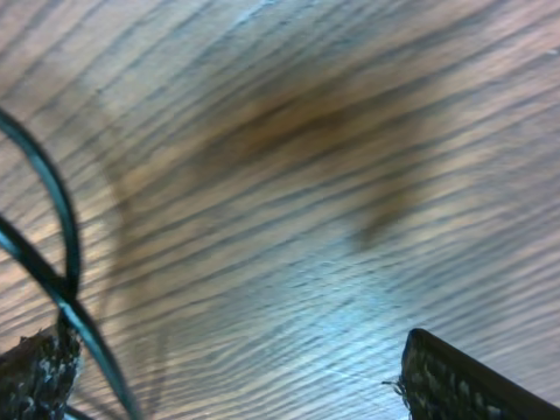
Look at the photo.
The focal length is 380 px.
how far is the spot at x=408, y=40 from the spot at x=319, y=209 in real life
5.3 cm
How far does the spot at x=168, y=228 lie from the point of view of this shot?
12.4 cm
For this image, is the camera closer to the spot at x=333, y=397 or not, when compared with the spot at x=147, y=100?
no
